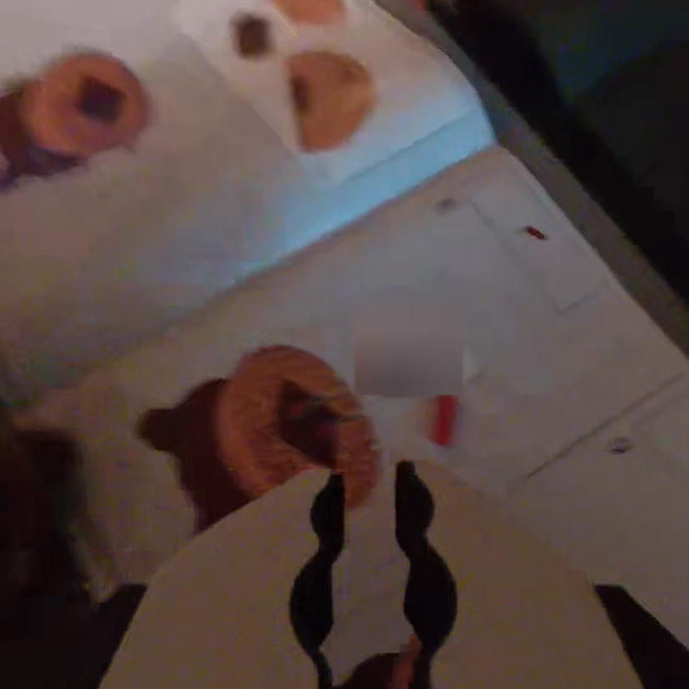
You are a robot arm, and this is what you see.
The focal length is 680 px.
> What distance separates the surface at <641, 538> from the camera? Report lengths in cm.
16.9 cm
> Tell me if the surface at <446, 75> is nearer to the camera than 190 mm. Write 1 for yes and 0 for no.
0
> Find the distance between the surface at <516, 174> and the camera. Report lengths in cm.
23.4 cm
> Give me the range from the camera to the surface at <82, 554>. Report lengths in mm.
183 mm
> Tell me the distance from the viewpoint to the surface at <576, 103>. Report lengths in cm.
21.9 cm
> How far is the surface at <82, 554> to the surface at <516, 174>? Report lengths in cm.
17.6 cm
